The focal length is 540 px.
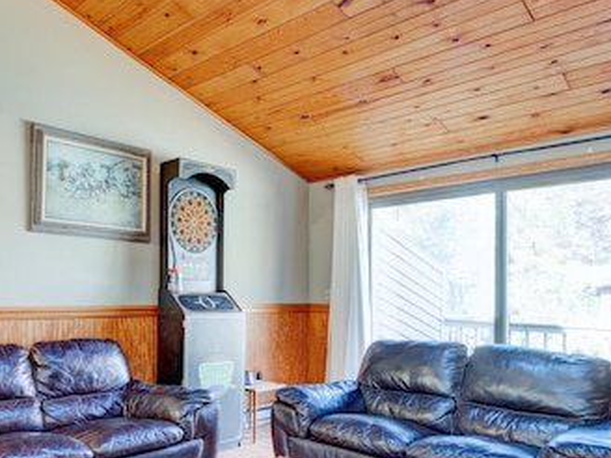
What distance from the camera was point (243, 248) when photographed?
4.94 metres

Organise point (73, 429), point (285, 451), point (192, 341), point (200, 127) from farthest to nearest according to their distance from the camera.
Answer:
point (200, 127), point (192, 341), point (285, 451), point (73, 429)

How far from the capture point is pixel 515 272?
15.3 ft

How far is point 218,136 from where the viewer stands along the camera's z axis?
484 cm

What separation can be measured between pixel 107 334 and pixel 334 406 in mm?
1701

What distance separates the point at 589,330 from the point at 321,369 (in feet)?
7.38

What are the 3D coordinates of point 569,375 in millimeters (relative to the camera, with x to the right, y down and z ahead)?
(1355, 794, 3162)

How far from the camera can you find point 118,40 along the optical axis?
13.3ft

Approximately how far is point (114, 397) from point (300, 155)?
2.94m

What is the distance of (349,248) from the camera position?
206 inches

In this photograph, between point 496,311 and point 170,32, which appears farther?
point 496,311

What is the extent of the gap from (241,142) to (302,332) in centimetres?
199

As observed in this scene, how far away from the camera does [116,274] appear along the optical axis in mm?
3880

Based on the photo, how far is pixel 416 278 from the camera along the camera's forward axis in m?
5.29

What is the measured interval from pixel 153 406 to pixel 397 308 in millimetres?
2846

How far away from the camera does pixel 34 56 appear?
3.54 meters

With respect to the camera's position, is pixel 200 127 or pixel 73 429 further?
pixel 200 127

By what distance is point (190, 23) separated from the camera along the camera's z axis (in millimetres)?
3816

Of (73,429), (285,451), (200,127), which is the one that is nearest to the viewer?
(73,429)

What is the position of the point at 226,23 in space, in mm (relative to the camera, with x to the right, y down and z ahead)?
(-558, -1359, 3775)

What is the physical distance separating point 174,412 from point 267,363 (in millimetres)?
2141

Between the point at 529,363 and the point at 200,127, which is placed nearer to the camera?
the point at 529,363

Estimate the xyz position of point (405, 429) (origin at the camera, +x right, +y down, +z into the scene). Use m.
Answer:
(0.53, 1.12, 3.09)
